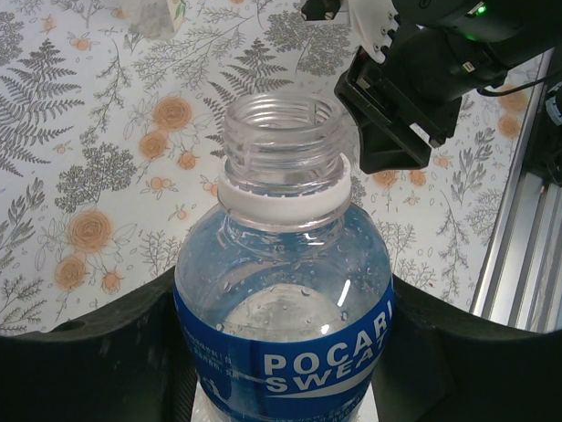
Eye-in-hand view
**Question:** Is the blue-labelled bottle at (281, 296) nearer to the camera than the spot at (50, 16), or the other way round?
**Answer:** The blue-labelled bottle at (281, 296) is nearer the lens.

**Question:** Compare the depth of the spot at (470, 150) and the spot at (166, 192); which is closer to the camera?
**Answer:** The spot at (166, 192) is closer to the camera.

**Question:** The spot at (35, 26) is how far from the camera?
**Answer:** Depth: 39 cm.

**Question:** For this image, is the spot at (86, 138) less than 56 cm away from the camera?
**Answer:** yes

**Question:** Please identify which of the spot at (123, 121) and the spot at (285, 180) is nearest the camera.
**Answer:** It looks like the spot at (285, 180) is nearer.

